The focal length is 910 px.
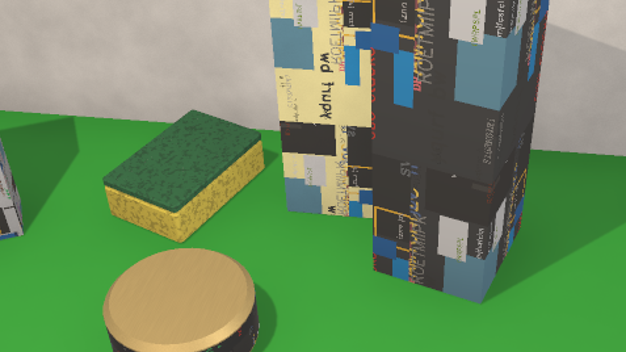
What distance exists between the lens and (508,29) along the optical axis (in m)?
0.430

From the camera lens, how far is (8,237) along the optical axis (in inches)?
24.01

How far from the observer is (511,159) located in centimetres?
51.1

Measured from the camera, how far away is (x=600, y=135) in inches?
25.38

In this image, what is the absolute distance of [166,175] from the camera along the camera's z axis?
60.5 centimetres

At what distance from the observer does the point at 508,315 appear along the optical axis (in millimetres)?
531

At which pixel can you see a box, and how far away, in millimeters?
(326, 42), 534 millimeters

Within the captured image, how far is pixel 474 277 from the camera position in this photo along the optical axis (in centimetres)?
52.9

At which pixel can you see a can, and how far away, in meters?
[181, 318], 0.495 meters

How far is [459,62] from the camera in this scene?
0.451m
